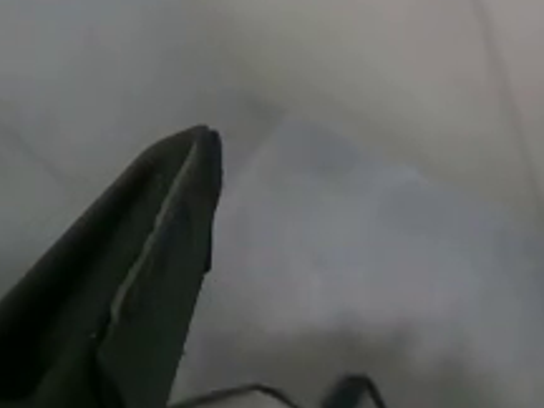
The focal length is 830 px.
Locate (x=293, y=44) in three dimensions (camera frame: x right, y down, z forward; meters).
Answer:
(0.022, -0.147, 0.771)

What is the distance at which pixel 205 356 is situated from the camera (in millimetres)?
1001

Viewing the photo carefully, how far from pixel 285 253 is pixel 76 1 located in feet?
1.178

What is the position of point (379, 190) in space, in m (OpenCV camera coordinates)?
(0.127, -0.017, 0.973)

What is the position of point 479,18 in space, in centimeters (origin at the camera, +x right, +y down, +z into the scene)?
(12.9, -11.7, 50.3)

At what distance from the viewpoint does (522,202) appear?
2.454 ft

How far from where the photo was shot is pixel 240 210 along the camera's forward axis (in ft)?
3.456

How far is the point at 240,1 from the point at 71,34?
6.90 inches

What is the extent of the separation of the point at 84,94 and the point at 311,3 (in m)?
0.314

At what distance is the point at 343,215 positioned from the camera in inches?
38.63

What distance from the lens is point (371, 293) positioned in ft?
3.041

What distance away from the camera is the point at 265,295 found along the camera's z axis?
0.989 m

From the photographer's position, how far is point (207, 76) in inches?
38.21

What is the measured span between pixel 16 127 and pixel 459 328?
1.569 ft

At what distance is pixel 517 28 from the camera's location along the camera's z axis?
485 millimetres

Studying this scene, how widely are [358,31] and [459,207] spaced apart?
1.120ft

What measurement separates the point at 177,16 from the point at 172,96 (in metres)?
0.100

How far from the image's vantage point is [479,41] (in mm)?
529
